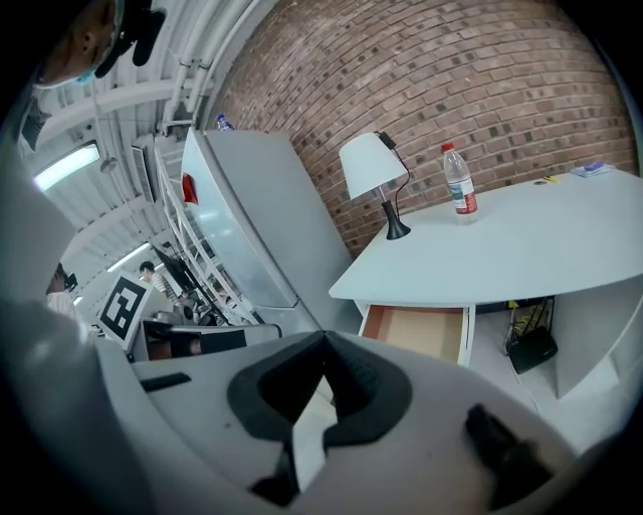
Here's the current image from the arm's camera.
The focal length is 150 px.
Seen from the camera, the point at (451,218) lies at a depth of 43 centimeters.
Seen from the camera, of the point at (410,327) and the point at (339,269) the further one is the point at (339,269).
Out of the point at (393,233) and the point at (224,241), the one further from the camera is the point at (224,241).
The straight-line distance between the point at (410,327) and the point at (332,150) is 95 centimeters.
